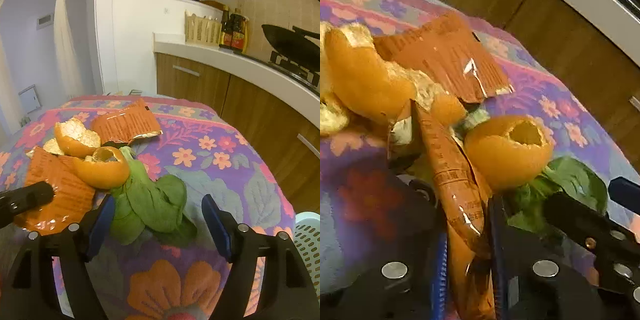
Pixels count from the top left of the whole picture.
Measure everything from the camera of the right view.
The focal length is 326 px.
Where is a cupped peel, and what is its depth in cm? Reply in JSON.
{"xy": [509, 147], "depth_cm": 15.7}
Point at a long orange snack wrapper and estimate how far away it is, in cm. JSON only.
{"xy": [459, 195], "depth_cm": 11.1}
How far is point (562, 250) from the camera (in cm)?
18.9
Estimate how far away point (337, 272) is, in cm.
11.9
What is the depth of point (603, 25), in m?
0.44
